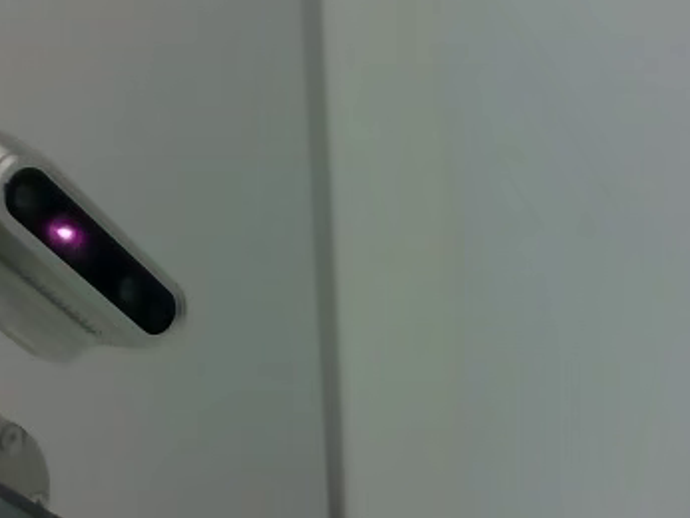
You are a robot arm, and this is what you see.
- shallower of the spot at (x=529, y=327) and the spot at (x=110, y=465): the spot at (x=529, y=327)
